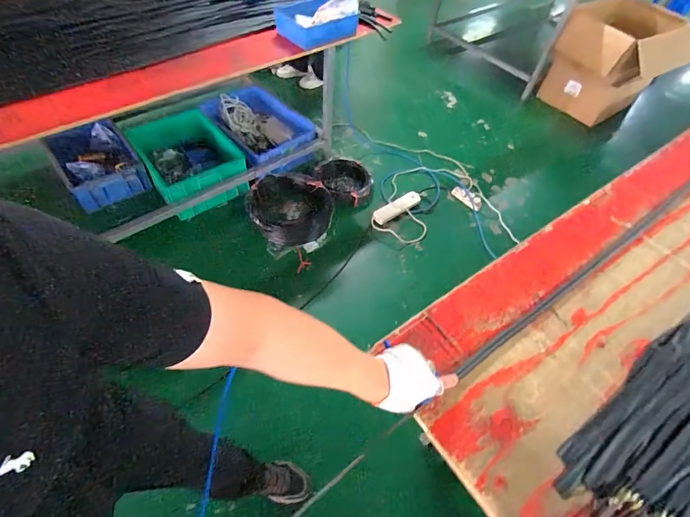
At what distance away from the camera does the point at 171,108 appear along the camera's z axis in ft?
7.027

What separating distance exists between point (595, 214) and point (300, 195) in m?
1.266

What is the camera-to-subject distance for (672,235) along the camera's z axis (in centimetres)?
93.0

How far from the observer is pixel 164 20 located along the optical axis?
1.480 meters

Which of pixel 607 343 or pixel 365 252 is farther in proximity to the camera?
pixel 365 252

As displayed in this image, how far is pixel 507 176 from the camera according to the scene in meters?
2.231

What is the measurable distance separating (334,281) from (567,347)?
1084 millimetres

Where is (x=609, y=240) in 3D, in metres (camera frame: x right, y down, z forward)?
(0.652, -0.045, 0.903)

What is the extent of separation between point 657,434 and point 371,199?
1.481 m

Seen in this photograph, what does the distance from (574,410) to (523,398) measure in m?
0.086

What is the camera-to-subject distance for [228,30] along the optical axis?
4.781 feet

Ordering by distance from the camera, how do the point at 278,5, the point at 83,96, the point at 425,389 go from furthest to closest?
the point at 278,5
the point at 83,96
the point at 425,389

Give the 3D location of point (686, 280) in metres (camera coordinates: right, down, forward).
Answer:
(0.794, 0.052, 0.854)

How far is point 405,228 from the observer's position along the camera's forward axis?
186.5 cm

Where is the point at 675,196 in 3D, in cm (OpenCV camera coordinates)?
(91.3, -17.2, 101.3)

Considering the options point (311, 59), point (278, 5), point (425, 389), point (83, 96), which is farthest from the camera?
point (311, 59)

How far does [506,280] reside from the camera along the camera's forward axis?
81.5cm

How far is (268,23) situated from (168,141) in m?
0.935

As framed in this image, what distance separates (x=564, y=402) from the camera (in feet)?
2.172

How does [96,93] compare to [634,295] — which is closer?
[634,295]

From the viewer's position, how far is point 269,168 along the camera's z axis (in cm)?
186.6

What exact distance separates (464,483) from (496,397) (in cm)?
15.7

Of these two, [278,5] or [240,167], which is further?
[240,167]
